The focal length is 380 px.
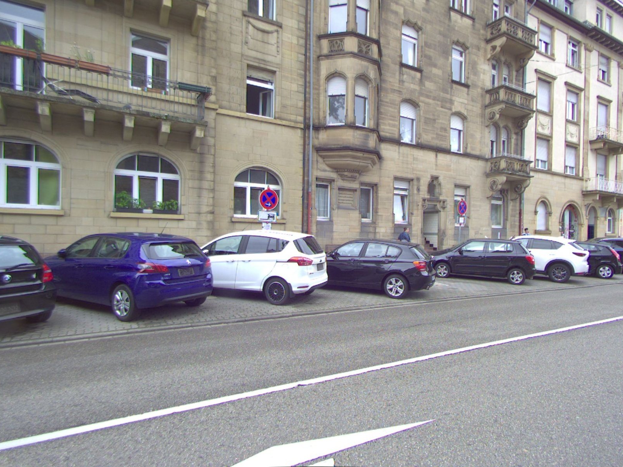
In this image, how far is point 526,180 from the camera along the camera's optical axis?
21.7m

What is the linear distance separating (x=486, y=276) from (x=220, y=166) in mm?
10529

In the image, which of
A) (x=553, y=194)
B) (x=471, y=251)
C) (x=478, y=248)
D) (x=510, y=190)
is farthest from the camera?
(x=553, y=194)

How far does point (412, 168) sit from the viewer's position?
1866 cm

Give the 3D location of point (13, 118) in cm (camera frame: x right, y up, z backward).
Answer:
(-804, 300, -1057)

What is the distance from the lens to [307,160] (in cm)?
1553

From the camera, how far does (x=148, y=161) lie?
17755 mm

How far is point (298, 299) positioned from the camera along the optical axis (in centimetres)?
872

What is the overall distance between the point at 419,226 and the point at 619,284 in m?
9.27

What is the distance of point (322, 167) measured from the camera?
52.6 ft

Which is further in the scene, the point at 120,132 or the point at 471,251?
the point at 471,251

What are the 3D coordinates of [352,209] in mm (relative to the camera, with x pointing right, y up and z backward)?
(1793, 994, -16791)

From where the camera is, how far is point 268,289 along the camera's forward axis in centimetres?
855

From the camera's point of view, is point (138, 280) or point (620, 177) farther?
point (620, 177)

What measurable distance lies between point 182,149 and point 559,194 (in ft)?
79.9

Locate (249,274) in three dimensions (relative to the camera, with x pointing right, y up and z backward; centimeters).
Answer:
(-141, -89, -867)

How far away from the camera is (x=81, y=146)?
37.3ft

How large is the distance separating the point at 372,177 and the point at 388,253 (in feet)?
21.9

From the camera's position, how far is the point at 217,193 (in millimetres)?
13805

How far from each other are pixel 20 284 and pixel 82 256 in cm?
157

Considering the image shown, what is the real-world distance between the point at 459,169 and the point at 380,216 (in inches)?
239

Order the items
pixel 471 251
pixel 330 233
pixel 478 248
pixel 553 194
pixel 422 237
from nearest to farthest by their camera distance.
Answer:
pixel 471 251
pixel 478 248
pixel 330 233
pixel 422 237
pixel 553 194

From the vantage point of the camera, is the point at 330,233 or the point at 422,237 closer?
the point at 330,233
